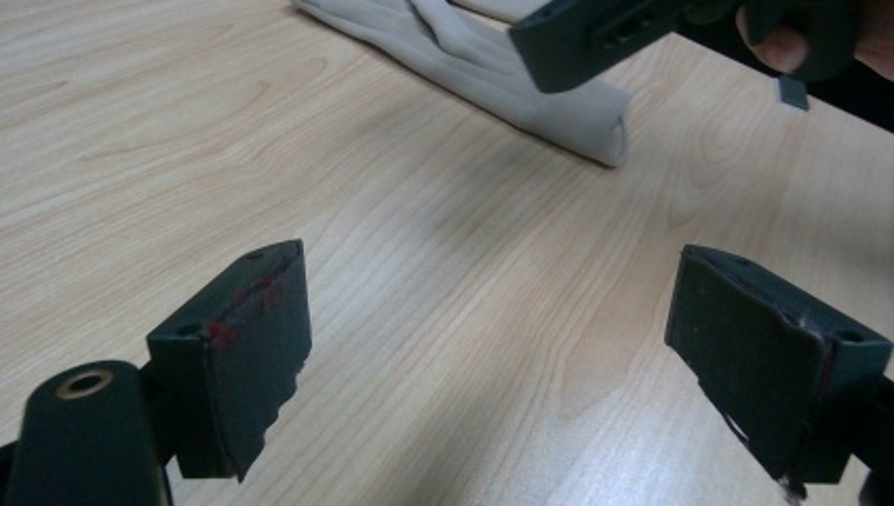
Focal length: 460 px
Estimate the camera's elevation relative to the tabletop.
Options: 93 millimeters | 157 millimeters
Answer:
157 millimeters
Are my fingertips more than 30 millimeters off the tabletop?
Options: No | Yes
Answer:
Yes
